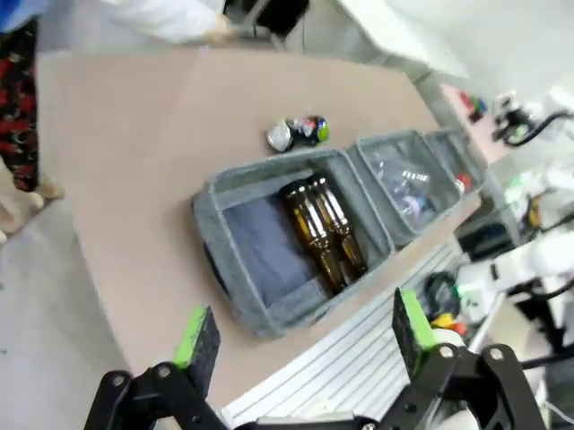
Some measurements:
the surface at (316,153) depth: 534 mm
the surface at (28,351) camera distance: 793 mm
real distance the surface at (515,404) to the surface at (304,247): 463 mm
